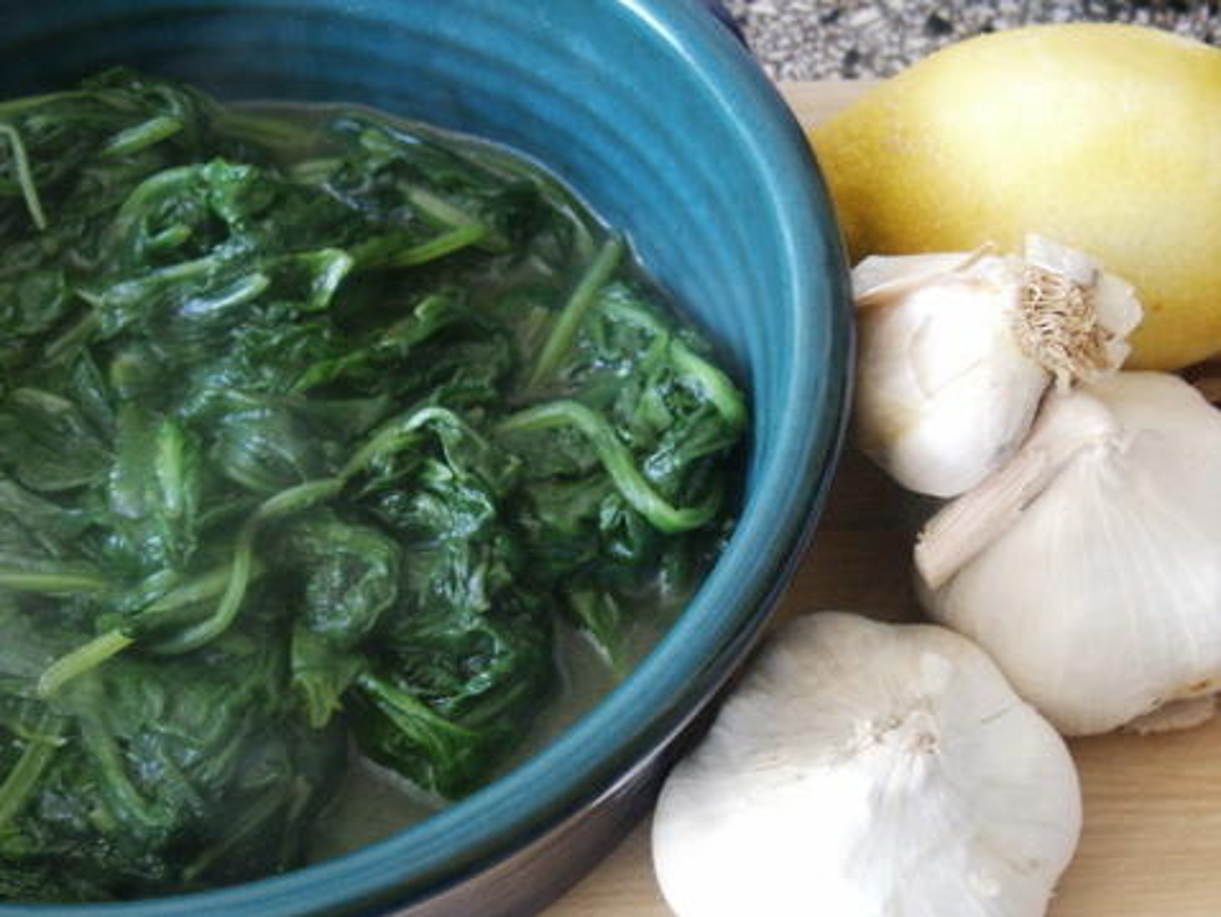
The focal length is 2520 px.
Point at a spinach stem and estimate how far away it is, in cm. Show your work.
Location: (611, 463)
Opposite edges: (532, 407), (701, 524)
Size in pixels = sqrt((701 - 532)^2 + (524 - 407)^2) = 206 px
Physical size: about 2.9 cm
Depth = focal length * physical size / size in pixels = 2520 * 2.9 / 206 = 35.5 cm
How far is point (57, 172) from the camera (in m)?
0.391
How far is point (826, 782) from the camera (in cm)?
33.0
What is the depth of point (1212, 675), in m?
0.354
